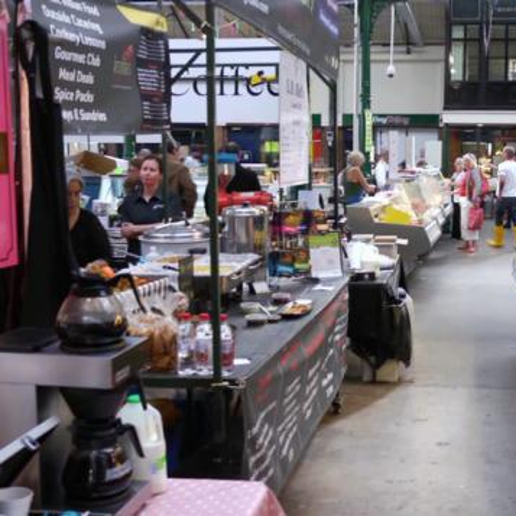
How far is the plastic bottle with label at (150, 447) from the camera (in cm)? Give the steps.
Edges: (133, 393), (160, 492)
True span: about 26.1 cm
Span in pixels = sqrt((160 - 133)^2 + (492 - 393)^2) = 103 px
Focal length: about 800 px
Depth = focal length * true span / span in pixels = 800 * 26.1 / 103 = 202.7 cm
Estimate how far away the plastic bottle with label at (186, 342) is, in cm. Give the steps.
Edges: (187, 312), (185, 373)
True span: about 23.8 cm
Span in pixels = sqrt((187 - 185)^2 + (373 - 312)^2) = 61 px
Depth = focal length * true span / span in pixels = 800 * 23.8 / 61 = 312.1 cm
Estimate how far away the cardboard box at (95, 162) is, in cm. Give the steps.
Edges: (74, 156), (115, 169)
True span: about 23.2 cm
Span in pixels = sqrt((115 - 74)^2 + (169 - 156)^2) = 43 px
Depth = focal length * true span / span in pixels = 800 * 23.2 / 43 = 431.6 cm
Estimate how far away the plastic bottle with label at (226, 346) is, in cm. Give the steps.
Edges: (225, 313), (227, 371)
True span: about 22.3 cm
Span in pixels = sqrt((227 - 225)^2 + (371 - 313)^2) = 58 px
Depth = focal length * true span / span in pixels = 800 * 22.3 / 58 = 307.6 cm
